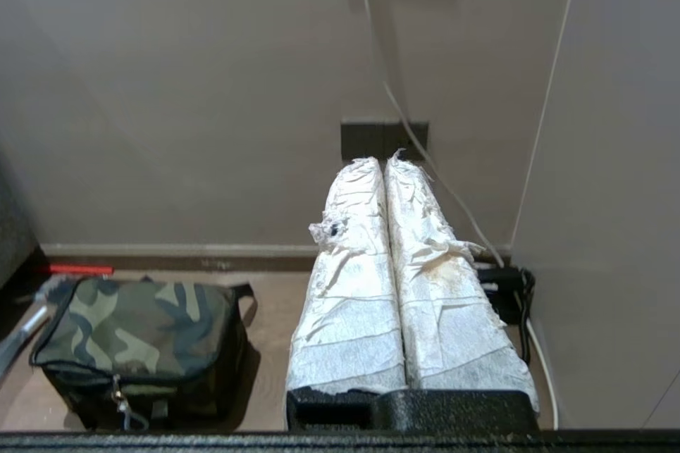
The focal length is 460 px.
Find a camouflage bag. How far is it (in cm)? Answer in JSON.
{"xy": [141, 344], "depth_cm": 76.5}
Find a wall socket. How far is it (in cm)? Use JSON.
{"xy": [371, 138], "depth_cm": 91.7}
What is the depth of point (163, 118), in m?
0.914
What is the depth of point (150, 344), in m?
0.765
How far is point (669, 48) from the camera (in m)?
0.527
